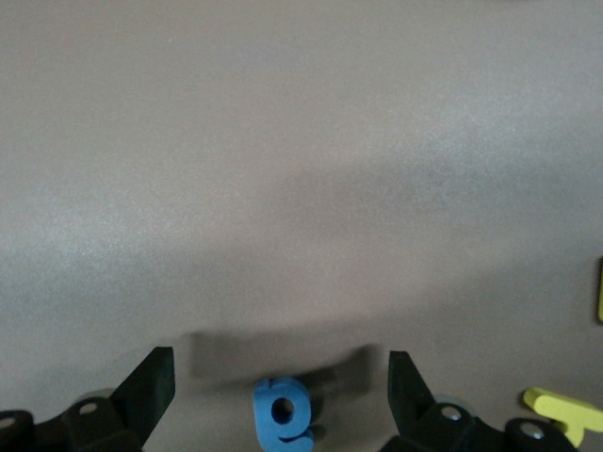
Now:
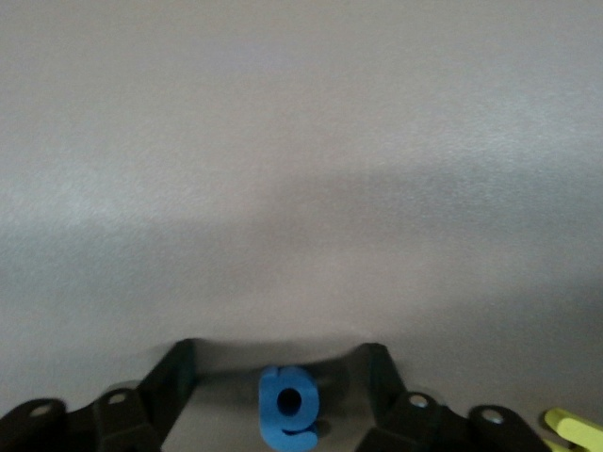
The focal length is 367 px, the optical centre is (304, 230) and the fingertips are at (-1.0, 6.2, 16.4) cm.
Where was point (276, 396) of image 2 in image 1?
[269, 406]
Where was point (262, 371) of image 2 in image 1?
[255, 383]
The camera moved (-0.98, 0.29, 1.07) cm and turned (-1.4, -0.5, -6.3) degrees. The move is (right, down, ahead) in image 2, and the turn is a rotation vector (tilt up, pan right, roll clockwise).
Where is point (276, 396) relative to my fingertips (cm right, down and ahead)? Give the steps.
Match in image 1: (269, 406)
Lens distortion: small
Corrected for the turn = (269, 406) rotated by (1.4, 0.5, 6.3) degrees = (254, 390)
Parallax in x = 254 − 276 = -22 px
Pixels from centre = 254 − 304 = -50 px
Depth = (focal length × move right − pixels from centre × move ahead) / parallax = (367 × (-0.98) − (-50) × 1.07) / (-22) = (-359.66 − (-53.5)) / (-22) = -306.16 / (-22) = 13.9 cm
Right of the camera = (x − centre x) × depth / focal length = (276 − 304) × 13.9 / 367 = -1.1 cm
Down from the camera = (y − centre y) × depth / focal length = (396 − 230) × 13.9 / 367 = 6.3 cm
Offset = (right, down, depth) − fingertips = (-1.1, 6.3, 13.9) − (-1.0, 6.2, 16.4) = (-0.1, 0.1, -2.5) cm
Would closing now pinch that exact spot? maybe
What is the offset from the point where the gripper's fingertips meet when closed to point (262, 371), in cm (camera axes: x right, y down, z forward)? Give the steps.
Match in image 1: (255, 383)
Lens distortion: small
Corrected for the turn = (255, 383) rotated by (1.4, 0.5, 6.3) degrees = (243, 366)
Parallax in x = 243 − 262 = -19 px
Pixels from centre = 243 − 304 = -61 px
Depth = (focal length × move right − pixels from centre × move ahead) / parallax = (367 × (-0.98) − (-61) × 1.07) / (-19) = (-359.66 − (-65.27)) / (-19) = -294.39 / (-19) = 15.5 cm
Right of the camera = (x − centre x) × depth / focal length = (262 − 304) × 15.5 / 367 = -1.8 cm
Down from the camera = (y − centre y) × depth / focal length = (371 − 230) × 15.5 / 367 = 6.0 cm
Offset = (right, down, depth) − fingertips = (-1.8, 6.0, 15.5) − (-1.0, 6.2, 16.4) = (-0.8, -0.2, -0.9) cm
Would closing now pinch that exact spot? yes
